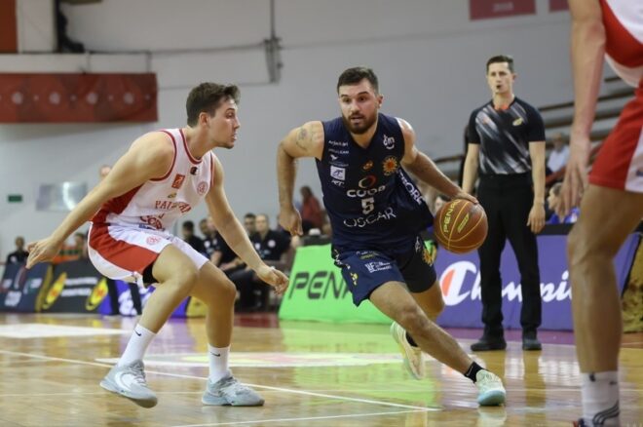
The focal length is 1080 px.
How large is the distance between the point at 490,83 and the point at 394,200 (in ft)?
8.91

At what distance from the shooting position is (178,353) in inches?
342

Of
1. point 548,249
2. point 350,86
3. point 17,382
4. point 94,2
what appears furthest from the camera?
point 94,2

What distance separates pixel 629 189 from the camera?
327 cm

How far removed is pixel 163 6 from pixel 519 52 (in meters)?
7.28

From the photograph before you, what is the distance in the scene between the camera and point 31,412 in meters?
5.19

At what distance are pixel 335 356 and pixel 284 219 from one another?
2791mm

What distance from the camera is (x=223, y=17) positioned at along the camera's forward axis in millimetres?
21578

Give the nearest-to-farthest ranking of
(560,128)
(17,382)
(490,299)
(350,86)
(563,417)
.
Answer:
(563,417) → (350,86) → (17,382) → (490,299) → (560,128)

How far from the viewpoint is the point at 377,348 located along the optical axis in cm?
886

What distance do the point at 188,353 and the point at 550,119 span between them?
1159 centimetres

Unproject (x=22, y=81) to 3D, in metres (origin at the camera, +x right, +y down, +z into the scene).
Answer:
(-5.95, -2.63, 21.47)

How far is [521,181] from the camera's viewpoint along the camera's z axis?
27.4 ft

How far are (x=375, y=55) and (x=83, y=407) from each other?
1587 cm

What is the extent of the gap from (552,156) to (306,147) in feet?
37.7

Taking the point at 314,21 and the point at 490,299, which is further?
the point at 314,21

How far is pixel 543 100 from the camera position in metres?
19.6

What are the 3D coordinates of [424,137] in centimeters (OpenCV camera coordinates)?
(194, -142, 2030)

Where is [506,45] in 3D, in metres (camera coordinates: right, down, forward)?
(3.38, -3.08, 19.73)

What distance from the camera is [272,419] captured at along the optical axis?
15.9 ft

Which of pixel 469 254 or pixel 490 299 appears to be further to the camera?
pixel 469 254

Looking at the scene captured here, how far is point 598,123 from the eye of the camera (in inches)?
701

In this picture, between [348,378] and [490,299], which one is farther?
[490,299]
